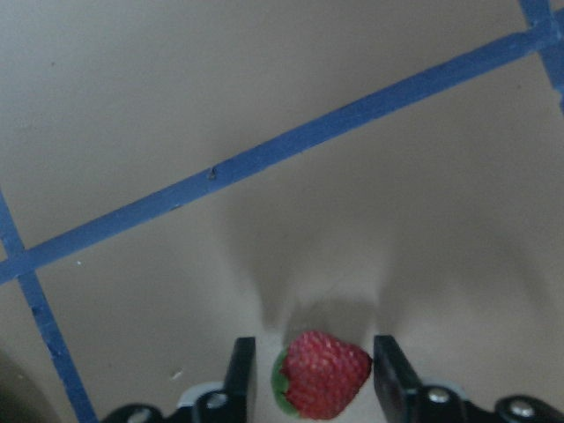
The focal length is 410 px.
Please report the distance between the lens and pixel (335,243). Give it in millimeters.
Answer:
168 millimeters, roughly.
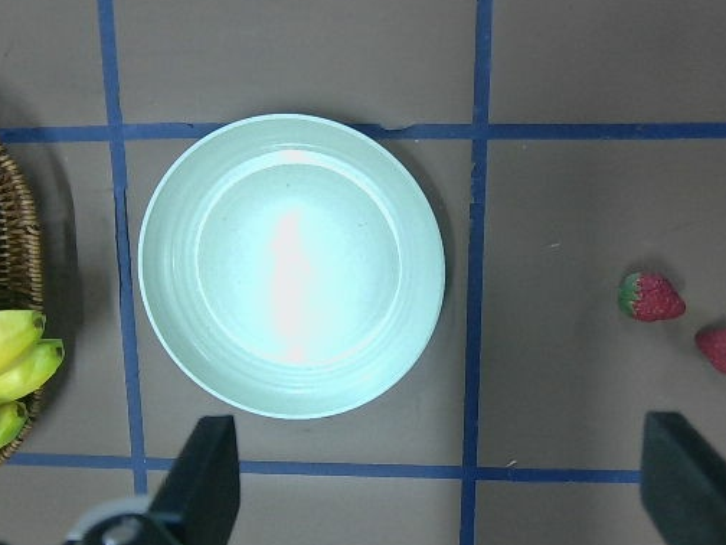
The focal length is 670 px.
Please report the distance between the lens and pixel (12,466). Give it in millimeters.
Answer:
503 millimeters, roughly.
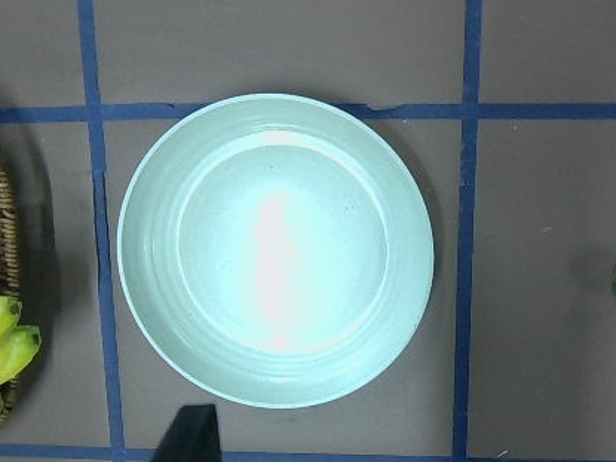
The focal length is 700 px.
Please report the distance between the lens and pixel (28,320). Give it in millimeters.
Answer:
487 millimeters, roughly.
